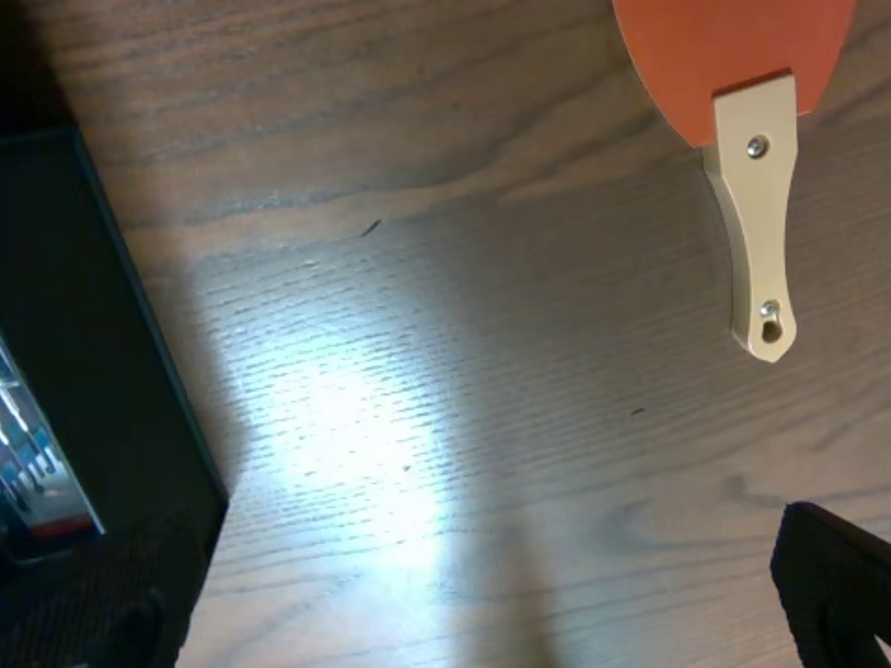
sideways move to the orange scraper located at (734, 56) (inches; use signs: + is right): 3.7
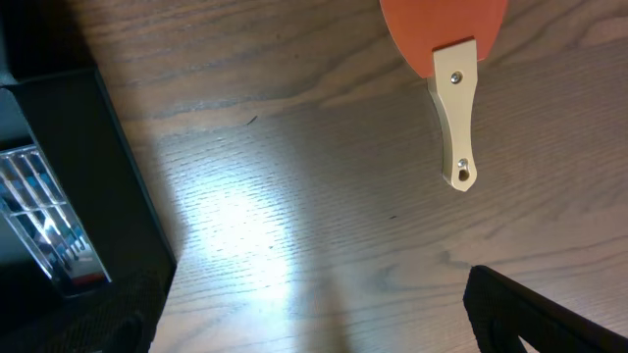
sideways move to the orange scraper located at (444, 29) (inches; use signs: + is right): 3.7
